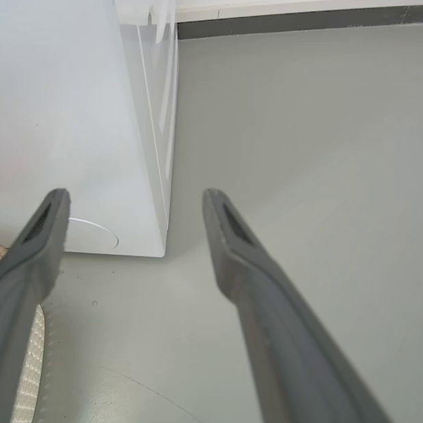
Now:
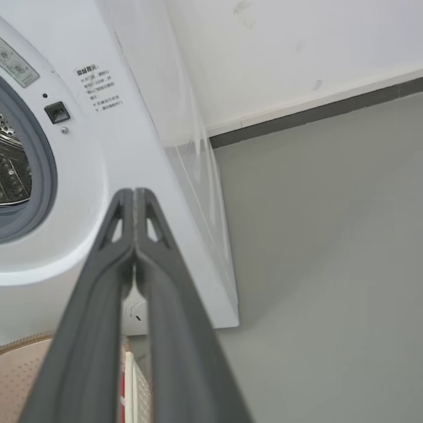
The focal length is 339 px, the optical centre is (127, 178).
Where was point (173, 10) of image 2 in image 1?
out of view
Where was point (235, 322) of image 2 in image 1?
[161, 252]
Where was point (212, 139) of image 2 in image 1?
[180, 26]
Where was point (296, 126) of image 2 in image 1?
[280, 31]
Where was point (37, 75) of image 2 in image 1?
out of view
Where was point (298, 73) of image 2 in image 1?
out of view
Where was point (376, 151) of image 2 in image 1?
[362, 80]
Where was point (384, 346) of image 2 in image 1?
[322, 305]
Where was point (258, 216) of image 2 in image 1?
[213, 131]
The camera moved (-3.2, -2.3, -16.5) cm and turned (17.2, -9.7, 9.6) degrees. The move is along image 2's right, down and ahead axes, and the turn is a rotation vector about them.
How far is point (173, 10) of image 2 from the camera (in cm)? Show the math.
Match in image 1: out of view, so can't triangulate
Estimated depth ≈ 81.8 cm
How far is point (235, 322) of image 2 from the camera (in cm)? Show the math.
Match in image 1: (161, 252)
Lens distortion: small
Corrected for the turn = (161, 252) rotated by (-17.2, 9.7, -9.6) degrees = (252, 361)
Parallax in y = 361 − 322 = 39 px
Pixels from centre = 361 − 178 = 183 px
Depth = (focal length × move down − pixels from centre × move ahead) ÷ parallax = (339 × (-2.3) − 183 × (-16.5)) ÷ 39 = (-779.7 − (-3019.5)) ÷ 39 = 2239.8 ÷ 39 = 57.4 cm
